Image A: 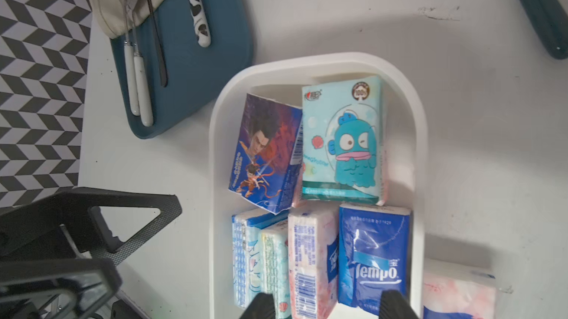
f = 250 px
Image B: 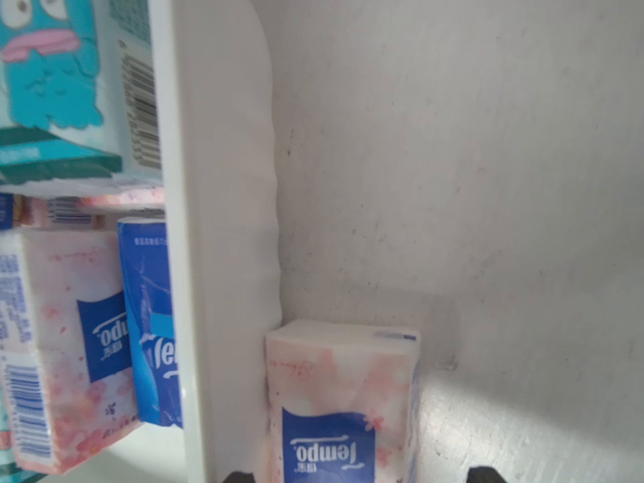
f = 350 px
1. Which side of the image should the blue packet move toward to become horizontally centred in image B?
right
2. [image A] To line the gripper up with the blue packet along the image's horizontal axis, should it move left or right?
right
